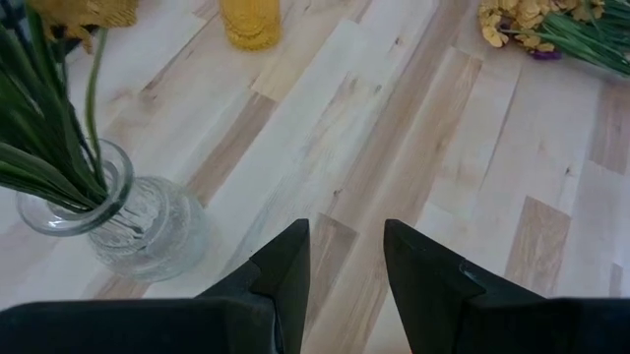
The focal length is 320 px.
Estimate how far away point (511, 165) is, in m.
0.327
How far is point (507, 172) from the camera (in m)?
0.323
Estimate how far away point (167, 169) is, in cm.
30.0
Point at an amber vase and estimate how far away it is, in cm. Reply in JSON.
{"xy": [250, 16], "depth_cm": 32.2}
